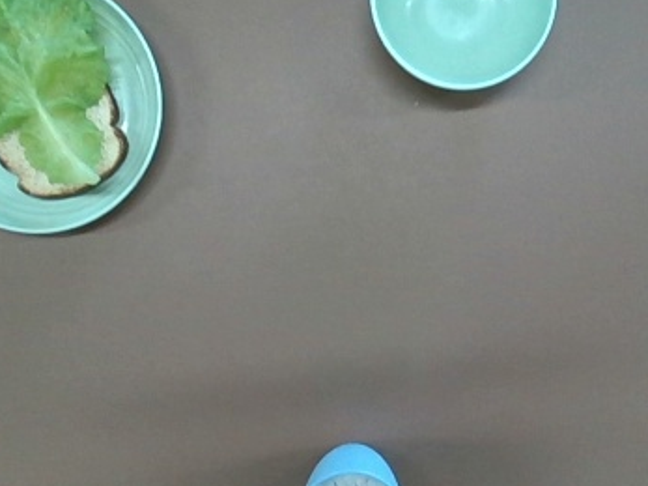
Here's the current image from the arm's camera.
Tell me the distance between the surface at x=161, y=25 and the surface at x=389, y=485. 0.394 m
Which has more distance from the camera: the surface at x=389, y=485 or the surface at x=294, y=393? the surface at x=294, y=393
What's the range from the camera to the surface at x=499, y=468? 0.585 m
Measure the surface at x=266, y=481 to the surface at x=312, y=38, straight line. 0.363 m
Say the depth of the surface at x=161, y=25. 0.590 m
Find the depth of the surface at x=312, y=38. 0.584 m
